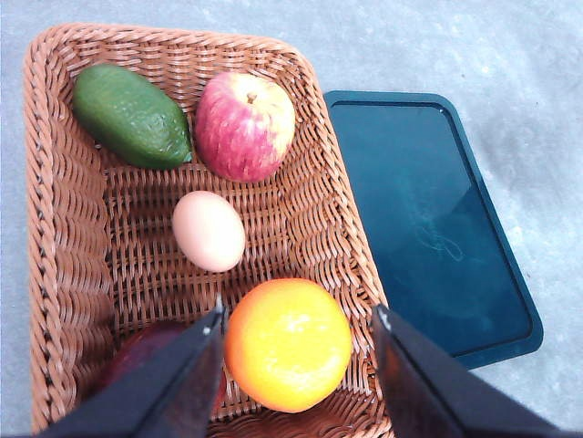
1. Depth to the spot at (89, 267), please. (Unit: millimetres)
250 millimetres
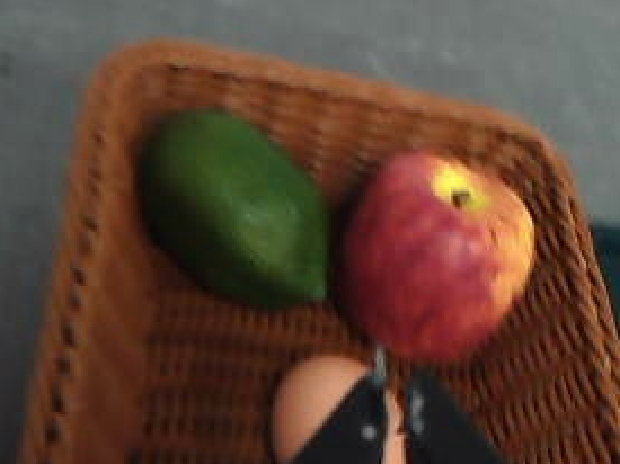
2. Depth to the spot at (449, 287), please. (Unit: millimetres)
355 millimetres
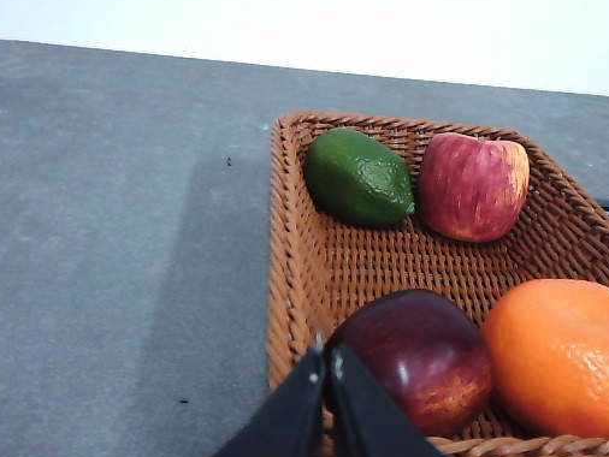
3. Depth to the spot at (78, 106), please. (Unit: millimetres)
531 millimetres
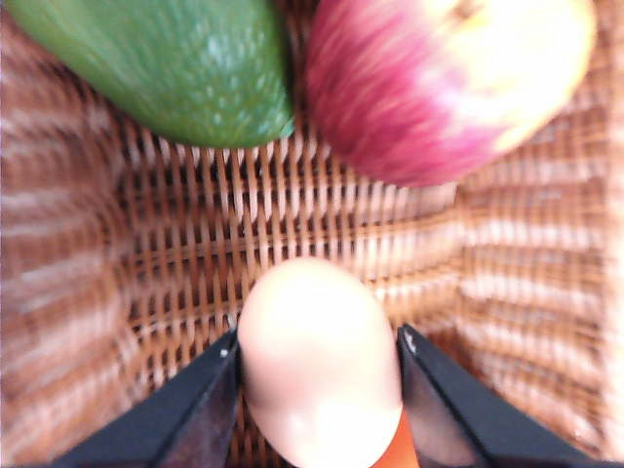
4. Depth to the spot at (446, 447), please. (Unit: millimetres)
85 millimetres
